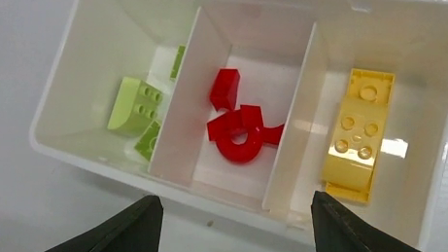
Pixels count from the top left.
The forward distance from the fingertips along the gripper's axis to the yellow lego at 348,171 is 74 mm.
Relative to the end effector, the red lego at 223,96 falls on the left.
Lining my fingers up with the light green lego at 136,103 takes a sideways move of 89 mm to the left.
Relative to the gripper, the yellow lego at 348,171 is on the right.
